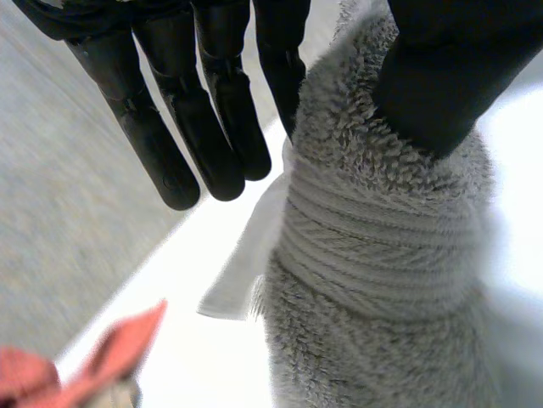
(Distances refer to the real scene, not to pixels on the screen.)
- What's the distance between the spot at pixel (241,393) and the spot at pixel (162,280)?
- 0.328 m
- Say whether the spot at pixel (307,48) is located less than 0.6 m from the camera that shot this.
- No
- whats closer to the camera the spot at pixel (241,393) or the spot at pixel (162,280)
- The spot at pixel (241,393)
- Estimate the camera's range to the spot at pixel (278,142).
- 0.628 m
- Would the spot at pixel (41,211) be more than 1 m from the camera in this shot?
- No
